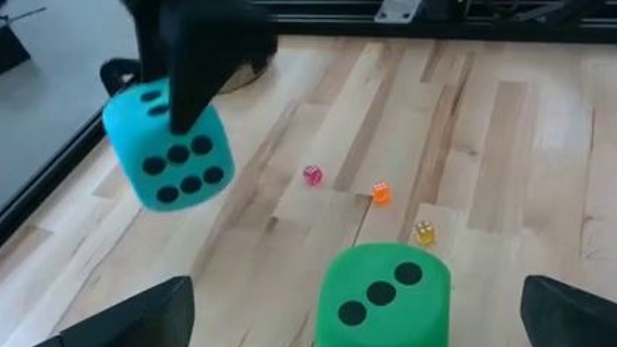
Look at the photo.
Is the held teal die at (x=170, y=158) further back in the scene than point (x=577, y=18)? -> No.
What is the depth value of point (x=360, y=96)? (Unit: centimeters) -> 56.4 centimeters.
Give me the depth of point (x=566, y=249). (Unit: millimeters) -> 366 millimeters.
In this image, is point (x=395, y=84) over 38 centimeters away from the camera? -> Yes.
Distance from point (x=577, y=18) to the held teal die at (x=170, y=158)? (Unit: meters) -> 0.486 meters.
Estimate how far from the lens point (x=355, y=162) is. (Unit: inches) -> 19.1 inches.
